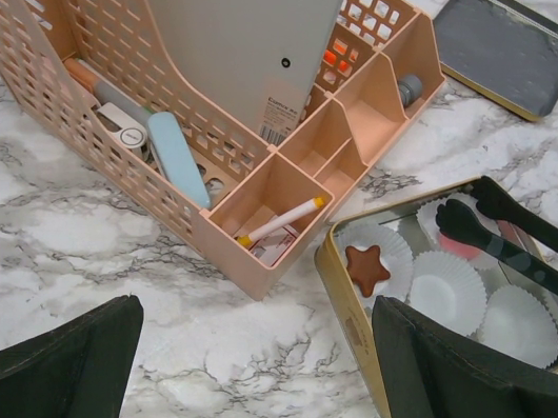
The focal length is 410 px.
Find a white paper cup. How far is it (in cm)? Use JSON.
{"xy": [446, 289], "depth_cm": 39.8}
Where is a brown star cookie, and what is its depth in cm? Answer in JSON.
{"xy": [365, 267], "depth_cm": 38.5}
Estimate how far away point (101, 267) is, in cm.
36.9
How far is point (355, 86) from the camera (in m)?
0.400
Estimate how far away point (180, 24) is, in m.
0.351
